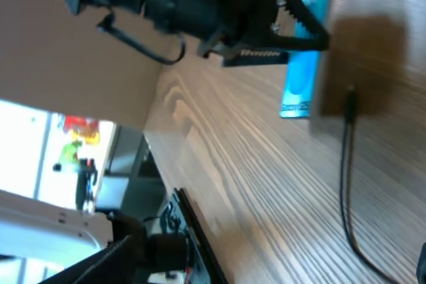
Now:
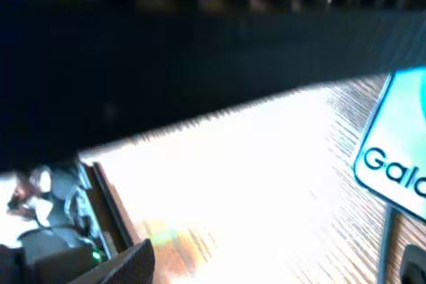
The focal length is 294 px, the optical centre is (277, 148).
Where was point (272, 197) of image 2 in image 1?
[299, 176]
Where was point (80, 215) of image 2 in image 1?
[170, 219]
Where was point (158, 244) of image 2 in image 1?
[226, 230]
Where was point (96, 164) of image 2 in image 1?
[181, 189]
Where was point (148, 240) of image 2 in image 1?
moved
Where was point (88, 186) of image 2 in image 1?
[177, 201]
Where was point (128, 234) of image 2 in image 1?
[202, 231]
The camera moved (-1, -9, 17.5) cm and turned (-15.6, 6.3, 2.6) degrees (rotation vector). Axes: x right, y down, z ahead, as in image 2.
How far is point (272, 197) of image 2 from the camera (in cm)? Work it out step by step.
Same point in image 1: (299, 176)
Lens distortion: small
Without the rotation = (299, 176) rotated by (15.6, -6.3, -2.6) degrees = (266, 95)
Shift in y = 95 - 197 = -102 px
Pixels from centre = 95 - 148 = -53 px
Depth = (focal length * move down - pixels from centre * move ahead) / shift = (294 * (-9) - (-53) * 17.5) / (-102) = (-2646 - (-927.5)) / (-102) = -1718.5 / (-102) = 16.8 cm
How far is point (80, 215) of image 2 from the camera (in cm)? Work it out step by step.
Same point in image 1: (170, 219)
Lens distortion: small
Without the rotation = (170, 219) rotated by (15.6, -6.3, -2.6) degrees = (137, 144)
Shift in y = 144 - 215 = -71 px
Pixels from centre = 144 - 148 = -4 px
Depth = (focal length * move down - pixels from centre * move ahead) / shift = (294 * (-9) - (-4) * 17.5) / (-71) = (-2646 - (-70)) / (-71) = -2576 / (-71) = 36.3 cm
